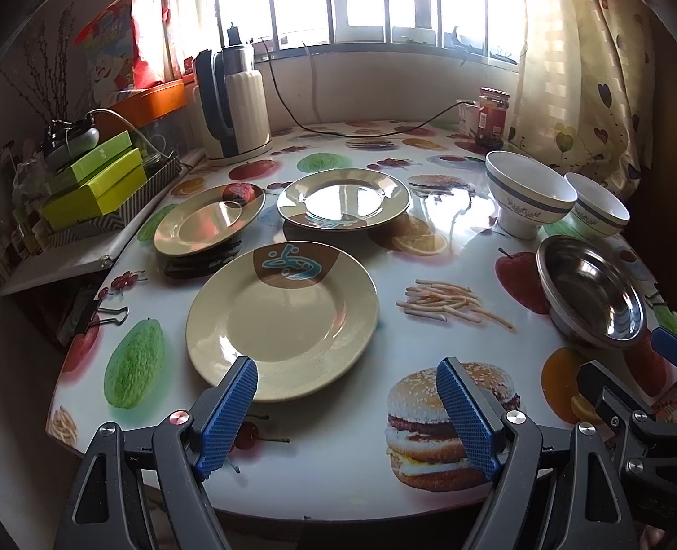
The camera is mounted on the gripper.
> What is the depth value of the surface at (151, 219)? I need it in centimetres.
~35.3 cm.
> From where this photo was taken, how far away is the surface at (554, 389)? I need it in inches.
~5.4 in.
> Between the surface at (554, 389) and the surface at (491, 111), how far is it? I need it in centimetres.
~52.3 cm.
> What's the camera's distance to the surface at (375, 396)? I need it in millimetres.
~157 mm.
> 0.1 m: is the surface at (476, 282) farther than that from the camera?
Yep.
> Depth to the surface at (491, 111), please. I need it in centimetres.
~42.1 cm.
